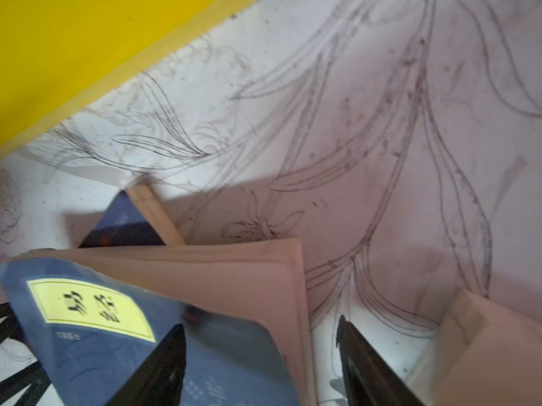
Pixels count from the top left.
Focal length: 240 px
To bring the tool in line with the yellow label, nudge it left.
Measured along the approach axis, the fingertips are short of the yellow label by 0.037 m.
